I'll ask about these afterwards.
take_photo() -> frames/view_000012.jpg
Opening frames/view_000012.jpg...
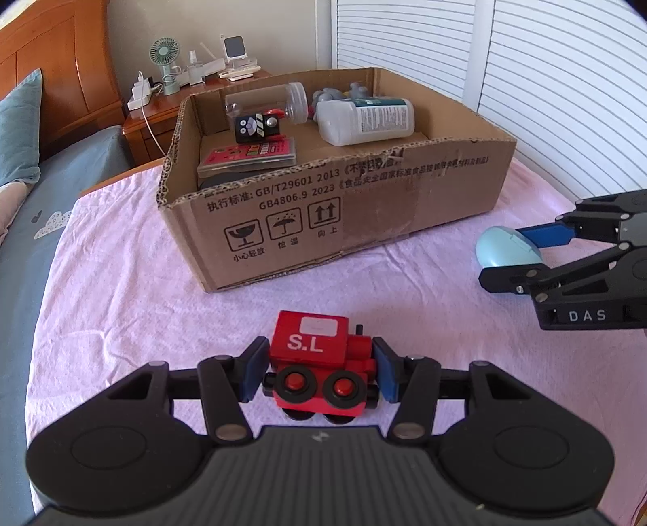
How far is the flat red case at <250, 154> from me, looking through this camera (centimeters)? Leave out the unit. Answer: 24.8
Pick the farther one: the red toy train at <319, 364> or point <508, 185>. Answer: point <508, 185>
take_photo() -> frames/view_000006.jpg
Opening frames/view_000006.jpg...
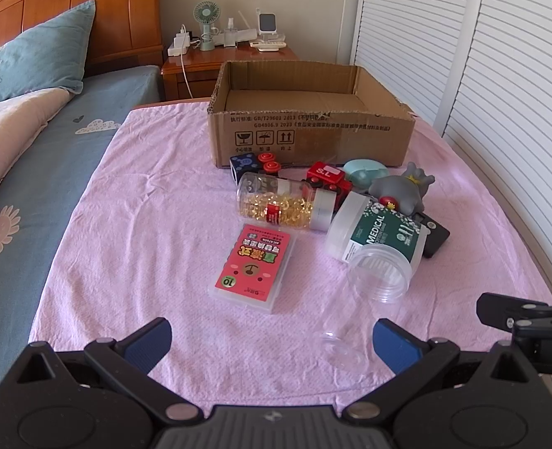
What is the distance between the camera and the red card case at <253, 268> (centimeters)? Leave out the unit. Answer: 26.1
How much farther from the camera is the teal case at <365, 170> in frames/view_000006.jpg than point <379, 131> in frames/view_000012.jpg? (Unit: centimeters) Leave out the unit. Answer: 9.0
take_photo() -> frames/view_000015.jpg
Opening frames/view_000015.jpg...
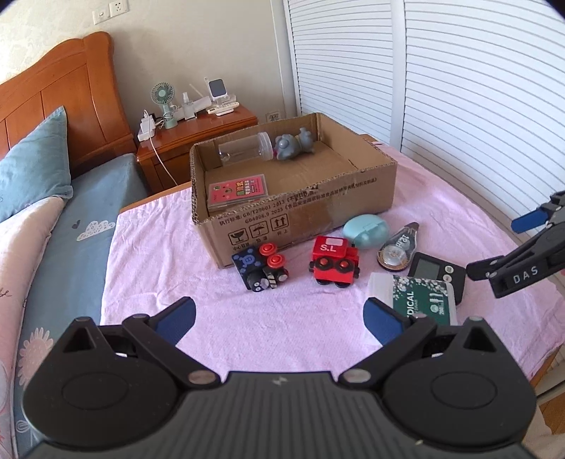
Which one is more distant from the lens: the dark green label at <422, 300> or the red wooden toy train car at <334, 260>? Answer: red wooden toy train car
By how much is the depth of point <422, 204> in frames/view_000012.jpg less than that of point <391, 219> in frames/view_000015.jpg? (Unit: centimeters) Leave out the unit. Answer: 13.8
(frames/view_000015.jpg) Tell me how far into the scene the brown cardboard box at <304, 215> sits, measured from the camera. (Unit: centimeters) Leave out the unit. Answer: 29.9
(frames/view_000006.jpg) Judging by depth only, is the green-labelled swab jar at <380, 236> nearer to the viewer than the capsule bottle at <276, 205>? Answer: Yes.
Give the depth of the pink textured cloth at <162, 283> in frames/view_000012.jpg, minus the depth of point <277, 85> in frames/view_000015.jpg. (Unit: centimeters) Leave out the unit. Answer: -103.4
